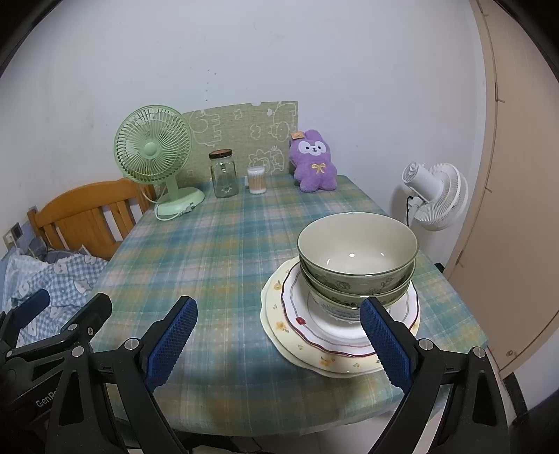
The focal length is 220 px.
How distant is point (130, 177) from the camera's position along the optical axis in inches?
18.07

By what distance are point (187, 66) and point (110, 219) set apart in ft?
2.27

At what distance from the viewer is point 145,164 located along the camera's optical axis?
44.0cm

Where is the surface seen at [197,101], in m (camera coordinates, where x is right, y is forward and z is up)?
(-0.266, 0.567, 0.454)

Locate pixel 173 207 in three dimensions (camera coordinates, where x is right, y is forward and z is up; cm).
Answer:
(-30.8, 57.3, 9.3)

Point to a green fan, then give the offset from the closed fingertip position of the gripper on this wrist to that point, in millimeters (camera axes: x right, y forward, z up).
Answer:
[153, 153], offset (-304, 300, 244)

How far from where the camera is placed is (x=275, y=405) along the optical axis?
0.18m

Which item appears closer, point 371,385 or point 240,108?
point 371,385

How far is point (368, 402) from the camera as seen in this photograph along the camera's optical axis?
173 mm

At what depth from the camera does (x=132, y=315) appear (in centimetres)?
28.4

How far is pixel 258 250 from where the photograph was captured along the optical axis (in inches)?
16.34

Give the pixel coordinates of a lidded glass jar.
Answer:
(223, 174)

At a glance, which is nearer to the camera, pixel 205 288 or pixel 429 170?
pixel 205 288

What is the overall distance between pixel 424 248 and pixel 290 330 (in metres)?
1.24

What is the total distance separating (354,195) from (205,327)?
534 mm

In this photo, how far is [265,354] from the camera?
0.24m

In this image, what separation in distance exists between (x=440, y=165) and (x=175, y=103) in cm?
100.8

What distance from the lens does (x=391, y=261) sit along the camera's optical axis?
8.48 inches

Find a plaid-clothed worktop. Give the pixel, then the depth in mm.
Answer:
(223, 251), 416 mm

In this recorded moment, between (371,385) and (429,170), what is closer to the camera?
(371,385)
